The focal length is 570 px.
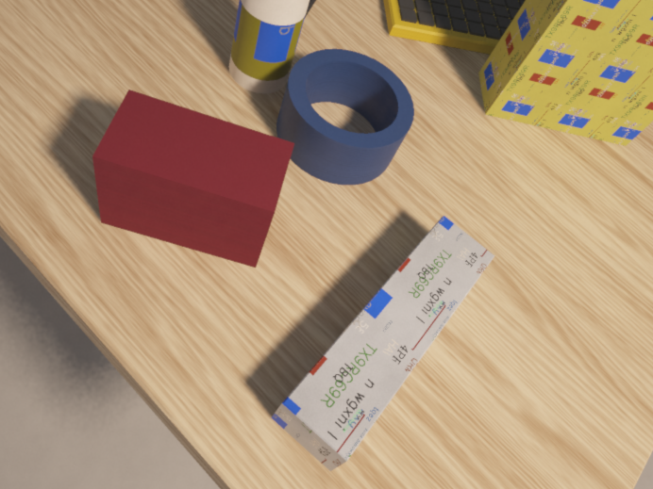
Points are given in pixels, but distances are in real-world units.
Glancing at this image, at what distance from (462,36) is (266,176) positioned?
13.18 inches

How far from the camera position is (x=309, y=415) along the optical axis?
32.4 centimetres

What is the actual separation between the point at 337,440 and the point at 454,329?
0.464 ft

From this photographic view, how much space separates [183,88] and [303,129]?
116 millimetres

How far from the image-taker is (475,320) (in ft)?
1.407

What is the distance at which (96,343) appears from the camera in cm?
36.7

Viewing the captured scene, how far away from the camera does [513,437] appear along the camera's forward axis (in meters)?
0.389

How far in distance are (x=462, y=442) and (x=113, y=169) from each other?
0.922 feet

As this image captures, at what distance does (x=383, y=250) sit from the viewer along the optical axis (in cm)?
43.9

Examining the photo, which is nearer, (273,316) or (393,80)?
(273,316)

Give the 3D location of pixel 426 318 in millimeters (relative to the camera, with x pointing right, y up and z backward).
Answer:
(66, -49, -376)

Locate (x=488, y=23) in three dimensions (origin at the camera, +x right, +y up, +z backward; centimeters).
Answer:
(17.1, 23.4, -60.0)

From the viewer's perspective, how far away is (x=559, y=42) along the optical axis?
477 millimetres

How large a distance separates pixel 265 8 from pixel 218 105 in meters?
0.089

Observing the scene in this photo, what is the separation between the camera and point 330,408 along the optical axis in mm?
329

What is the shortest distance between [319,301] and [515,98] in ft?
0.934

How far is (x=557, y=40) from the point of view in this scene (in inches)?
18.70

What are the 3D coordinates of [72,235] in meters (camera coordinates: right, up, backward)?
(-0.168, 0.006, -0.379)

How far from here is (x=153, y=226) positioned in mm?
381
